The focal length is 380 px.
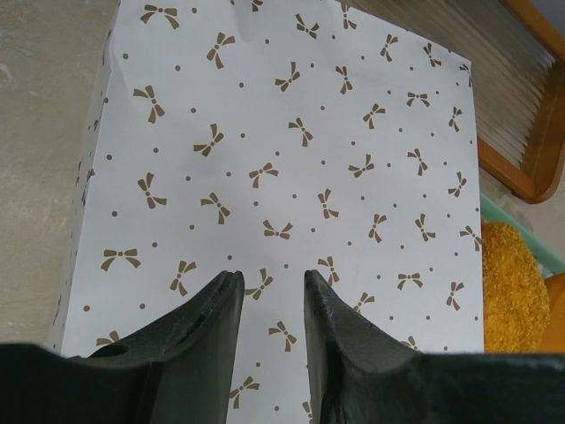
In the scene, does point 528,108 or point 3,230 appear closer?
point 3,230

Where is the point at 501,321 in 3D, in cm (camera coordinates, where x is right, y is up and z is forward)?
(16.8, -8.4, 28.5)

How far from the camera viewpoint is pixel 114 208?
7.14 inches

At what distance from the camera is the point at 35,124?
235 millimetres

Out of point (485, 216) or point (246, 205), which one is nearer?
point (246, 205)

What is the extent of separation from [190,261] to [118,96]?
0.286 ft

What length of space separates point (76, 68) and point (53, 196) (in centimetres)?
8.3

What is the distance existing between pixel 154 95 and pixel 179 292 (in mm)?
99

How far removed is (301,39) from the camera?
0.716 ft

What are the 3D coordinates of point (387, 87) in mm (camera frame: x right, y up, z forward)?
(68, 81, 246)

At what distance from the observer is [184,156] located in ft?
0.653

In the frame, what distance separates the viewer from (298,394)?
211 millimetres

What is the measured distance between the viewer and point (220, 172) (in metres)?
0.209

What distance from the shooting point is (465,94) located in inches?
10.50

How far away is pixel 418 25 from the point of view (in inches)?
13.98

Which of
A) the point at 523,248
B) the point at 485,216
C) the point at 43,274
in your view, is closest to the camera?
the point at 43,274

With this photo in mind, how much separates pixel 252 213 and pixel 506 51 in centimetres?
36.7

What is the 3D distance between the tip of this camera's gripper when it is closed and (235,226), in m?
0.068

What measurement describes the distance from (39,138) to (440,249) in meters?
0.262

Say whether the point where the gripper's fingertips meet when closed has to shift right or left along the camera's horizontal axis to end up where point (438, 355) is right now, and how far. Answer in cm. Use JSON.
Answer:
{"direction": "right", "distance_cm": 1.8}

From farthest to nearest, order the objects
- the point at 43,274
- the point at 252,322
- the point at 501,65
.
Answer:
the point at 501,65 > the point at 43,274 > the point at 252,322

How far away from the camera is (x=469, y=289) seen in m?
0.241

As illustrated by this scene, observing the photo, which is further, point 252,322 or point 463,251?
point 463,251

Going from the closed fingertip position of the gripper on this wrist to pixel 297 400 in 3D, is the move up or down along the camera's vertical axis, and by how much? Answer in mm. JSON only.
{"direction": "down", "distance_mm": 80}

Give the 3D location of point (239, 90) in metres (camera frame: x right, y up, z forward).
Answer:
(-0.023, 0.065, 0.205)

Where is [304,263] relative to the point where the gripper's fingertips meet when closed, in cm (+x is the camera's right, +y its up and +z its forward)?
(1.7, -0.5, 7.3)

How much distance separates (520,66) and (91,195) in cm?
45.5
